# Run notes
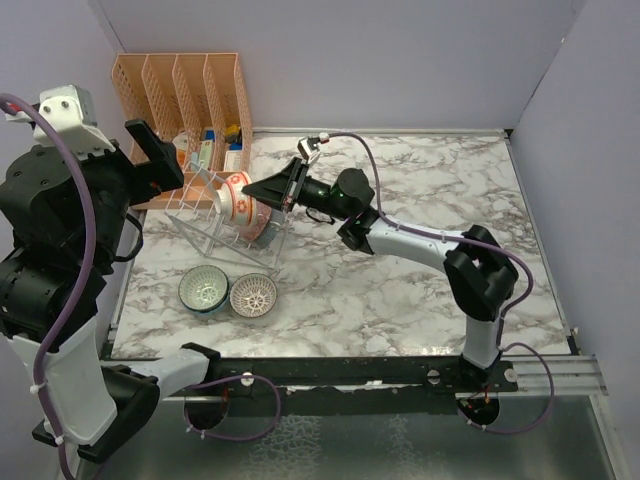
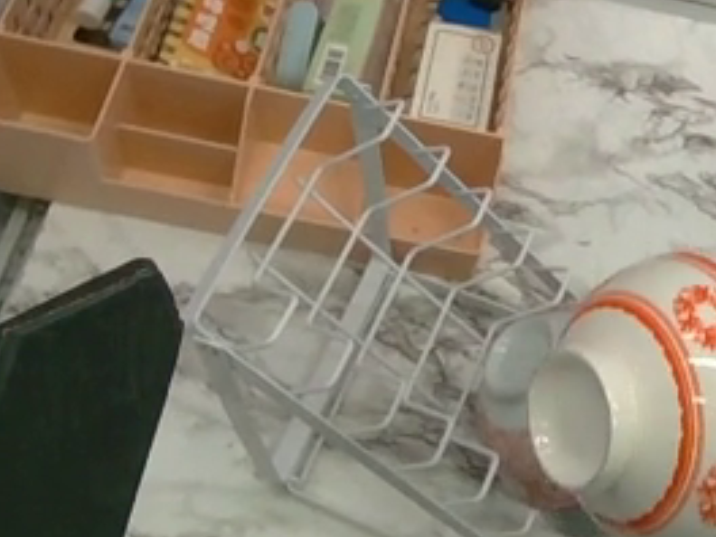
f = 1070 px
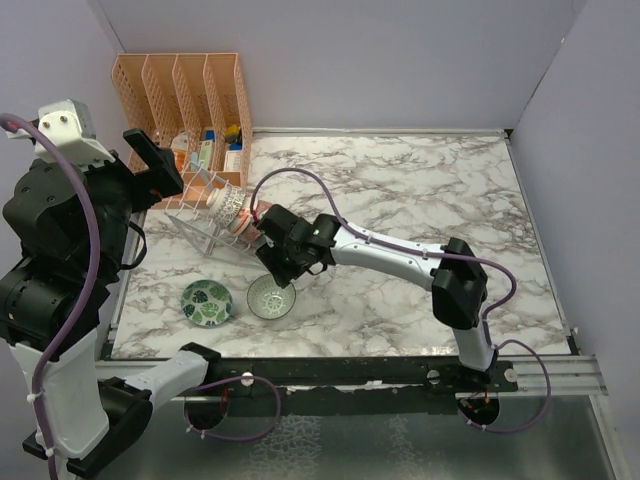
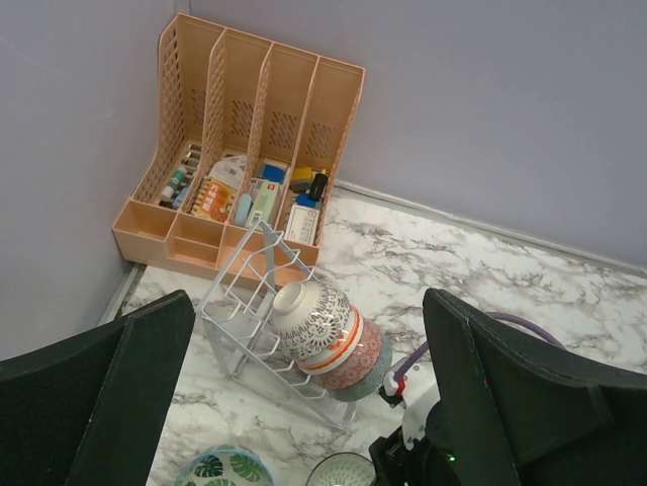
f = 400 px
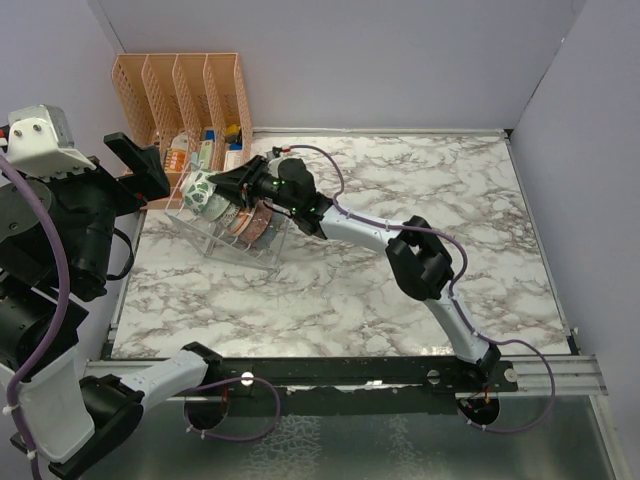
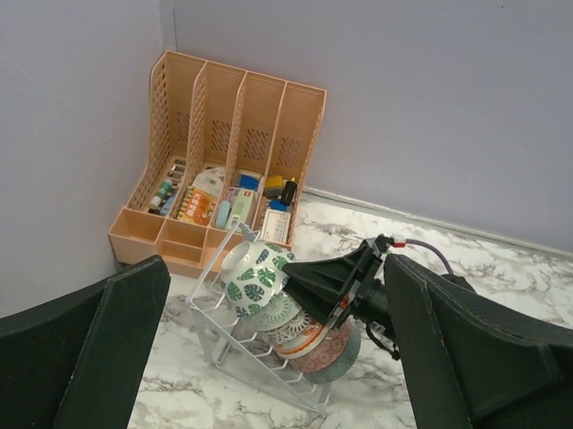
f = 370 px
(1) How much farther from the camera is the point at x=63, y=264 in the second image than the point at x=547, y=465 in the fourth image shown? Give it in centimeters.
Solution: 64.5 cm
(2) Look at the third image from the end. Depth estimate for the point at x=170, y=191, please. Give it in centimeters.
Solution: About 75.5 cm
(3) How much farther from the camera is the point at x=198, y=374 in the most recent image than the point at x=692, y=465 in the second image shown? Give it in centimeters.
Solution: 28.0 cm
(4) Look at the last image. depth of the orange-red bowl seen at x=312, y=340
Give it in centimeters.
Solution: About 51.8 cm
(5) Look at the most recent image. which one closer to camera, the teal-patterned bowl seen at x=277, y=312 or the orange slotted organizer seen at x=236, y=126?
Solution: The teal-patterned bowl
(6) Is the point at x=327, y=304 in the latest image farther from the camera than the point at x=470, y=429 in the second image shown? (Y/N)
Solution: N
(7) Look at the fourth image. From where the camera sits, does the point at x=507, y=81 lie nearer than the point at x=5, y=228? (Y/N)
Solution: N
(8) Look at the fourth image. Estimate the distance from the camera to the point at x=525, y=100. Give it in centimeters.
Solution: About 68.3 cm
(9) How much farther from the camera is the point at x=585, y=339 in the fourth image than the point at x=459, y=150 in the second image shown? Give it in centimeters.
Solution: 13.1 cm
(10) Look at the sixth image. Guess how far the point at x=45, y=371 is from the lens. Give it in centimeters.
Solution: About 7.7 cm
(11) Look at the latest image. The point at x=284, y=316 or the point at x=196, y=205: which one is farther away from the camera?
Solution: The point at x=196, y=205
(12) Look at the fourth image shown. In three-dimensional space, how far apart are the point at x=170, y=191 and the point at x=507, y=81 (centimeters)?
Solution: About 63.5 cm
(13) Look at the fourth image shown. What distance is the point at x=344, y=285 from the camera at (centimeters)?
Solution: About 75.0 cm
